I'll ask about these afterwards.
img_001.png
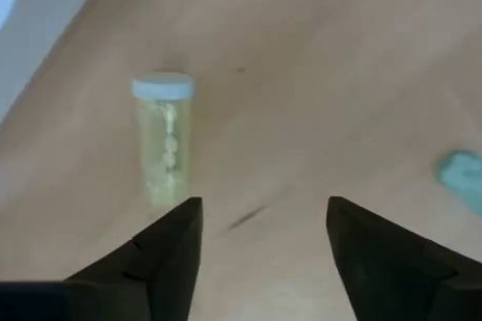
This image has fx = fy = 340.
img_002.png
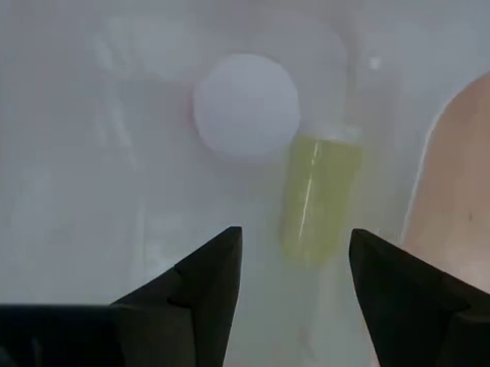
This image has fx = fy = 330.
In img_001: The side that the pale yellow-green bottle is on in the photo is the left.
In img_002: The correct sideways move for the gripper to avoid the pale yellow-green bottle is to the left.
